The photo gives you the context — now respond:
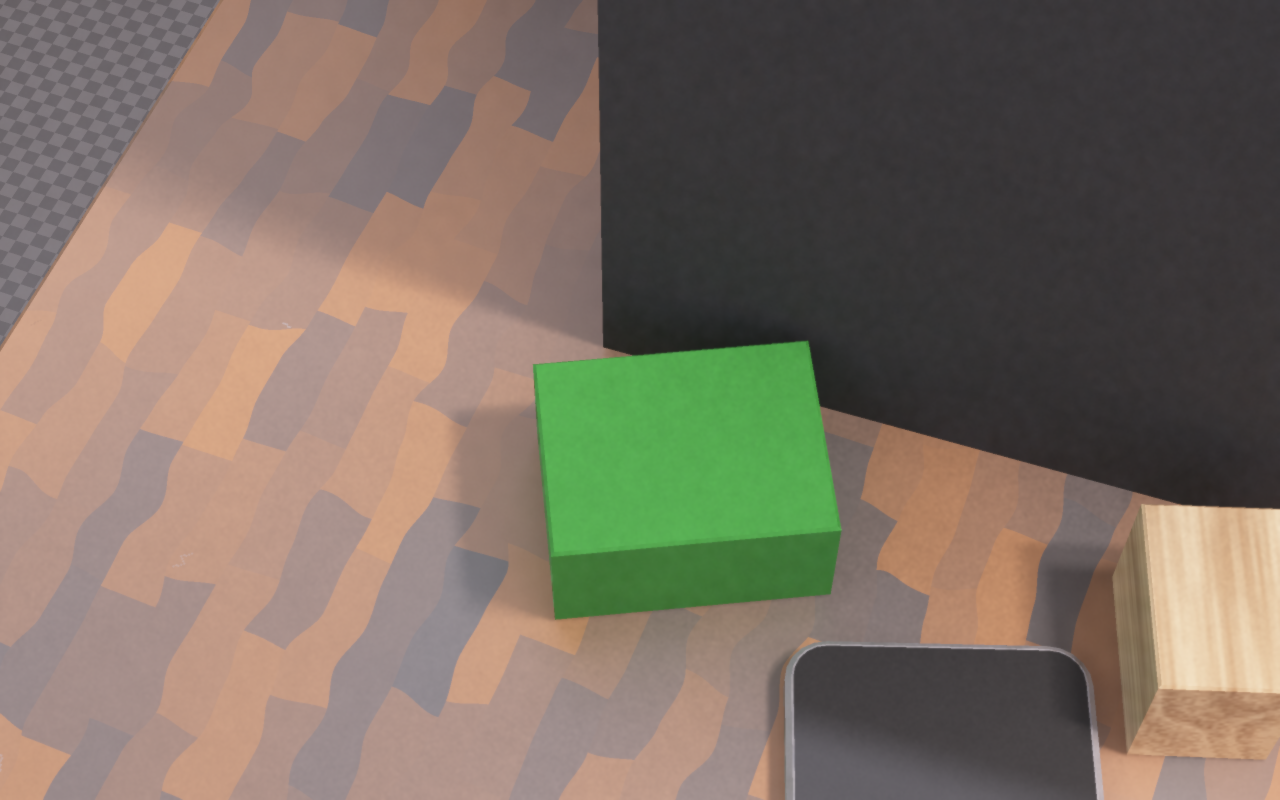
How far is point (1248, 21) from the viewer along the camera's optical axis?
1.423 ft

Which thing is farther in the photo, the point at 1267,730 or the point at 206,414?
the point at 206,414

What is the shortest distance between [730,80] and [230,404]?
0.18m

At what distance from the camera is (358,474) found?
0.58 metres

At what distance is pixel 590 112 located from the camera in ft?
2.13

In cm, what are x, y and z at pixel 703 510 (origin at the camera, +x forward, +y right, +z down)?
(53.8, 1.5, 2.7)

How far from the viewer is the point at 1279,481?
0.56m

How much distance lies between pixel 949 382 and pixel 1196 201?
0.10 meters

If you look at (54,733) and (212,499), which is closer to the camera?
(54,733)

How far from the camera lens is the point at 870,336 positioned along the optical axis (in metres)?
0.56

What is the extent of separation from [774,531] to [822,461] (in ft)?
0.08

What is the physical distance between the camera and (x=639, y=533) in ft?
1.75

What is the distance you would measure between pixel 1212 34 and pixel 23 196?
1.10 metres

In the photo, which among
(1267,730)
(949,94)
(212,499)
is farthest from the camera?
(212,499)

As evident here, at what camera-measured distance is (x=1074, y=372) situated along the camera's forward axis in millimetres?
547

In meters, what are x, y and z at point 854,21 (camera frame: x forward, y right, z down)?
(0.469, 0.045, -0.080)

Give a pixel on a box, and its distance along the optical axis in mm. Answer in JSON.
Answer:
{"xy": [685, 480], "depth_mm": 543}

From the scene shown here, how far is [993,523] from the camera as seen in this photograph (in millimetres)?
577
